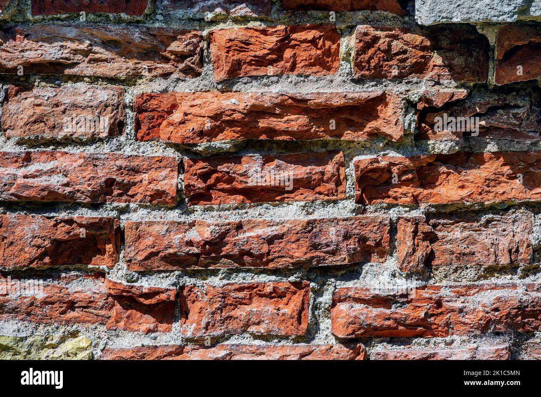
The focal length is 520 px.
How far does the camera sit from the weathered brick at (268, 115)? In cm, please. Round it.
Close to 48 centimetres.
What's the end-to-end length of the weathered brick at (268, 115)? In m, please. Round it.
I make the weathered brick at (268, 115) about 0.25 metres.
